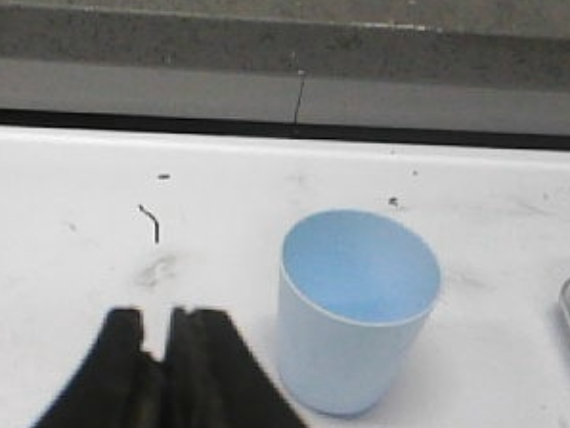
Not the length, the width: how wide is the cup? about 0.069 m
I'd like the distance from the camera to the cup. about 0.480 m
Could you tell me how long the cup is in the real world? about 0.099 m
